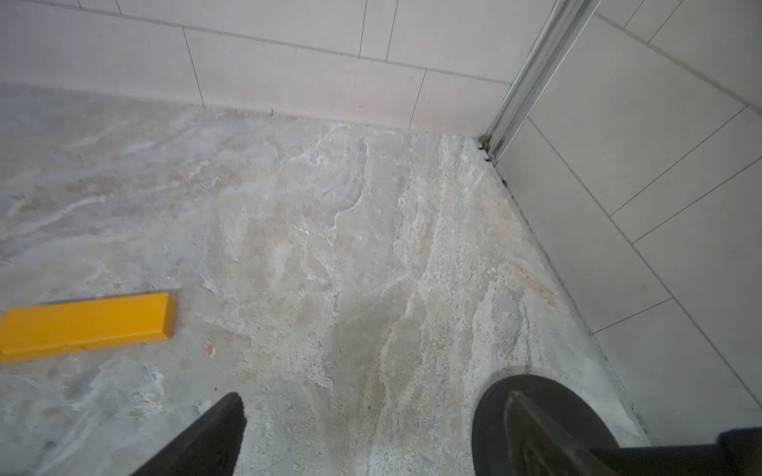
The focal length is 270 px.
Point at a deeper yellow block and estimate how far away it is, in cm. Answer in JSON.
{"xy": [59, 329], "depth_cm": 17.5}
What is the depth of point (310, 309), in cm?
23.2
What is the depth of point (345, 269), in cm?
26.2
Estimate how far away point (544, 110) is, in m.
0.373
